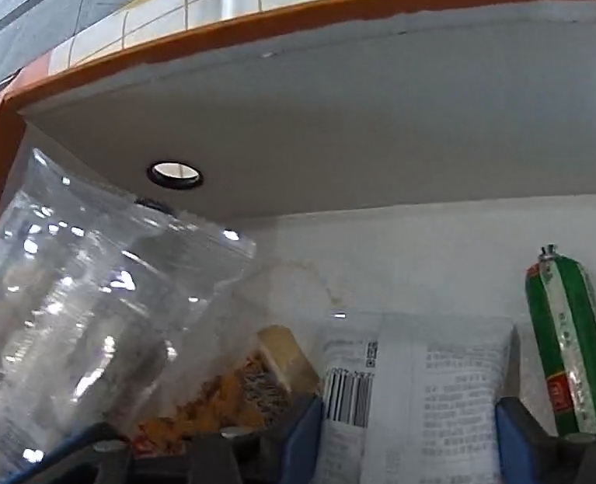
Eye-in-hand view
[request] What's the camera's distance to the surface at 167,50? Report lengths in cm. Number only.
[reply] 15
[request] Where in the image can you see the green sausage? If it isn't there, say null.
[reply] 577,356
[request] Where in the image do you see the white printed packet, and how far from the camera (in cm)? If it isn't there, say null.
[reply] 418,410, 13 cm
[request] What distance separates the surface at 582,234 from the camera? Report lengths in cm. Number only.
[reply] 20
